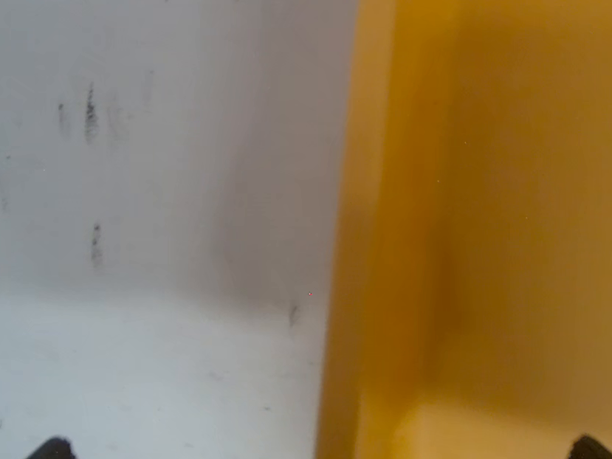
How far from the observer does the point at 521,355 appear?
127 millimetres

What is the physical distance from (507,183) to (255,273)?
0.233ft

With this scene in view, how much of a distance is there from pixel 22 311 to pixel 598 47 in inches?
6.96

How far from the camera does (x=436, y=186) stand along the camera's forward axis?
0.127m

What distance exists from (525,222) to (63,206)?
0.133m

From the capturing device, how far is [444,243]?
12.8 cm

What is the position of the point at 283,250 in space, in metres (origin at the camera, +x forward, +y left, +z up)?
(0.140, 0.006, -0.005)

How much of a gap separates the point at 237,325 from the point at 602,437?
9.6 cm

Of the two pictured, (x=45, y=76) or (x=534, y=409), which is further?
(x=45, y=76)

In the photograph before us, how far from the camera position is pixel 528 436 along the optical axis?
128mm

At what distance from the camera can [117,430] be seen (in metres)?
0.153

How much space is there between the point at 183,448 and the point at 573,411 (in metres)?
0.104

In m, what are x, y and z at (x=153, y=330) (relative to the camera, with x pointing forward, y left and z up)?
(0.149, 0.044, -0.027)

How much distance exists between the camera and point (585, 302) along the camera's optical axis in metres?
0.123

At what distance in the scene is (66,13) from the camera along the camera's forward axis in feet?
0.494

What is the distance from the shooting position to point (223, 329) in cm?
14.5

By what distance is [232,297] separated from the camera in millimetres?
144

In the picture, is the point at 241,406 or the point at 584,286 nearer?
the point at 584,286

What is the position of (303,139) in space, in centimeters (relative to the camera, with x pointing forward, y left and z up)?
(13.8, 0.1, 2.4)

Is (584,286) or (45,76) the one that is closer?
(584,286)

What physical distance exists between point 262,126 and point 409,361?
71 mm
